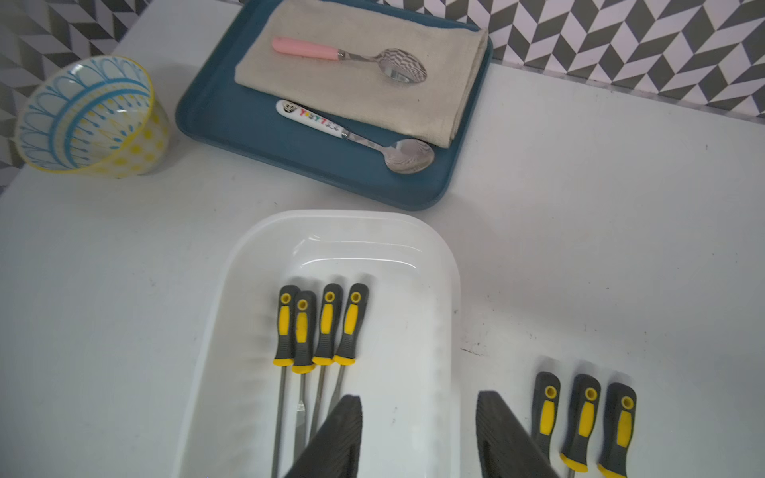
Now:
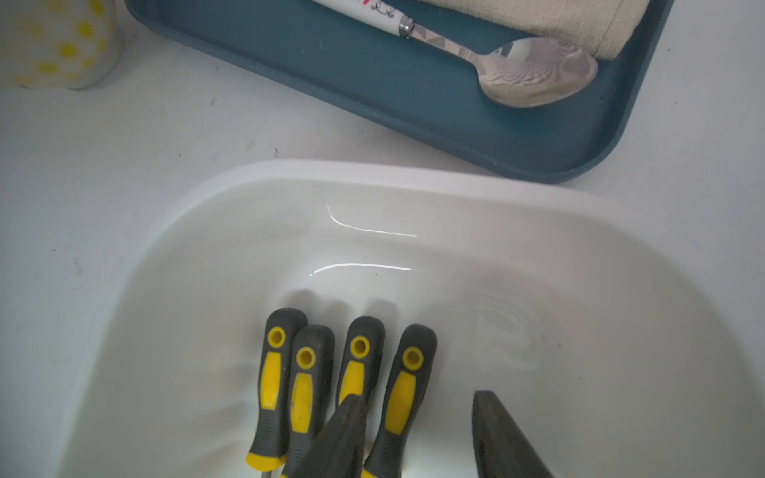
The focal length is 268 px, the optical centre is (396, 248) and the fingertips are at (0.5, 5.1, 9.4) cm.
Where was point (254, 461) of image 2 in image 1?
[277, 362]
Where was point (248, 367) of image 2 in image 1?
[271, 317]
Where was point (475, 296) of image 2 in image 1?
[386, 266]
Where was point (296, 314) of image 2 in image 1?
[294, 287]
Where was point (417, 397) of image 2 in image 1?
[359, 315]
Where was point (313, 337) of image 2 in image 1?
[305, 294]
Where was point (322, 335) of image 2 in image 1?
[310, 293]
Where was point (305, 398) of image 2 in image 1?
[303, 324]
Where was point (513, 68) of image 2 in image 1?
[400, 155]
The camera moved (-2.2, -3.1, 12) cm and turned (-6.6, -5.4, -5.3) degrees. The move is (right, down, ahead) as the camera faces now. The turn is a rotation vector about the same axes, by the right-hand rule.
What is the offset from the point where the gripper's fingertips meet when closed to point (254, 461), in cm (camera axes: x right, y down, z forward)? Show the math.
Same point in image 1: (277, 362)
Lens distortion: small
Without the rotation = (277, 362) rotated by (6.6, 5.4, 5.3) degrees = (302, 314)
Parallax in y = 314 - 461 = -147 px
Pixels from centre = 314 - 248 = 66 px
Depth = (focal length * move down - pixels from centre * move ahead) / parallax = (268 * (-3.1) - 66 * 12) / (-147) = (-830.8 - 792) / (-147) = -1622.8 / (-147) = 11.0 cm
Right of the camera ~ -5.9 cm
Down from the camera ~ 8.2 cm
From the fingertips = (right, down, depth) - fingertips = (-5.9, 8.2, 11.0) - (0.5, 5.1, 9.4) = (-6.4, 3.1, 1.6) cm
Is that point where the fingertips would close? no
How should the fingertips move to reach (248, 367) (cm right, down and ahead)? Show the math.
Same point in image 1: (271, 317)
Lens distortion: small
Without the rotation = (271, 317) rotated by (6.6, 5.4, 5.3) degrees = (299, 273)
Parallax in y = 273 - 367 = -94 px
Pixels from centre = 273 - 248 = 25 px
Depth = (focal length * move down - pixels from centre * move ahead) / parallax = (268 * (-3.1) - 25 * 12) / (-94) = (-830.8 - 300) / (-94) = -1130.8 / (-94) = 12.0 cm
Right of the camera ~ -6.7 cm
Down from the camera ~ 5.0 cm
From the fingertips = (right, down, depth) - fingertips = (-6.7, 5.0, 12.0) - (0.5, 5.1, 9.4) = (-7.2, -0.1, 2.6) cm
Is that point where the fingertips would close? no
